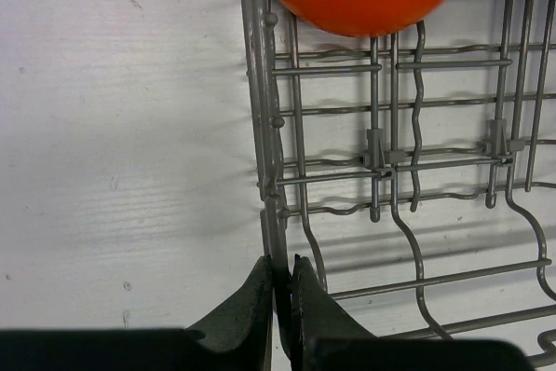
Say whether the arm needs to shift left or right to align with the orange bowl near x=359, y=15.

Right.

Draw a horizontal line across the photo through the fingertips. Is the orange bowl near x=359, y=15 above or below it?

Above.

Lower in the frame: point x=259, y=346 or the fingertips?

Point x=259, y=346.

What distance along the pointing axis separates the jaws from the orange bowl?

10.5 cm.

